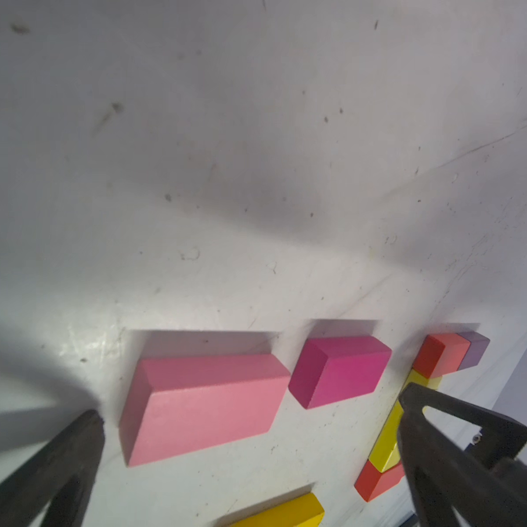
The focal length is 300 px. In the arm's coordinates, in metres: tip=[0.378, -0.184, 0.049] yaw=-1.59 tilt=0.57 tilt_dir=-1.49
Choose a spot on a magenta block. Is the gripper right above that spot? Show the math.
Magenta block: at (341, 365)
Spot straight below the gripper: (231, 394)
Gap right in the image ≈ 0.059 m
Gap up in the image ≈ -0.017 m, after correcting for the viewing angle (in raw pixels, the point is above the landing spot)
Image right, in the arm's axes = (cos(yaw), sin(yaw)) = (cos(-1.59), sin(-1.59)) = (-0.019, -1.000)
Image up, in the arm's axes = (-sin(yaw), cos(yaw)) = (1.000, -0.019)
Move = gap right × image right + gap up × image up = 0.059 × (-0.019, -1.000) + (-0.017) × (1.000, -0.019) = (-0.018, -0.059) m
Target = tip + move = (0.378, -0.184) + (-0.018, -0.059) = (0.360, -0.243) m
Distance to move = √((-0.018)² + (-0.059)²) = 0.062 m
Lined up (within 0.02 m)? 0.062 ≥ 0.02, so no
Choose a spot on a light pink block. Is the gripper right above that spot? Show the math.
Light pink block: at (200, 403)
Spot straight below the gripper: (231, 394)
Gap right in the image ≈ -0.011 m
Gap up in the image ≈ 0.003 m
Image right, in the arm's axes = (cos(yaw), sin(yaw)) = (cos(-1.59), sin(-1.59)) = (-0.019, -1.000)
Image up, in the arm's axes = (-sin(yaw), cos(yaw)) = (1.000, -0.019)
Move = gap right × image right + gap up × image up = -0.011 × (-0.019, -1.000) + 0.003 × (1.000, -0.019) = (0.003, 0.011) m
Target = tip + move = (0.378, -0.184) + (0.003, 0.011) = (0.381, -0.173) m
Distance to move = √(0.003² + 0.011²) = 0.011 m
Lined up (within 0.02 m)? 0.011 < 0.02, so yes
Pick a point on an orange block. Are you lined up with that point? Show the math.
Orange block: at (443, 348)
Spot straight below the gripper: (231, 394)
Gap right in the image ≈ 0.182 m
Gap up in the image ≈ -0.065 m, after correcting for the viewing angle (in raw pixels, the point is above the landing spot)
Image right, in the arm's axes = (cos(yaw), sin(yaw)) = (cos(-1.59), sin(-1.59)) = (-0.019, -1.000)
Image up, in the arm's axes = (-sin(yaw), cos(yaw)) = (1.000, -0.019)
Move = gap right × image right + gap up × image up = 0.182 × (-0.019, -1.000) + (-0.065) × (1.000, -0.019) = (-0.068, -0.181) m
Target = tip + move = (0.378, -0.184) + (-0.068, -0.181) = (0.310, -0.365) m
Distance to move = √((-0.068)² + (-0.181)²) = 0.193 m
Lined up (within 0.02 m)? 0.193 ≥ 0.02, so no
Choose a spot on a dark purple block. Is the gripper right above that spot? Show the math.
Dark purple block: at (478, 341)
Spot straight below the gripper: (231, 394)
Gap right in the image ≈ 0.259 m
Gap up in the image ≈ -0.092 m, after correcting for the viewing angle (in raw pixels, the point is above the landing spot)
Image right, in the arm's axes = (cos(yaw), sin(yaw)) = (cos(-1.59), sin(-1.59)) = (-0.019, -1.000)
Image up, in the arm's axes = (-sin(yaw), cos(yaw)) = (1.000, -0.019)
Move = gap right × image right + gap up × image up = 0.259 × (-0.019, -1.000) + (-0.092) × (1.000, -0.019) = (-0.097, -0.257) m
Target = tip + move = (0.378, -0.184) + (-0.097, -0.257) = (0.281, -0.441) m
Distance to move = √((-0.097)² + (-0.257)²) = 0.275 m
Lined up (within 0.02 m)? 0.275 ≥ 0.02, so no
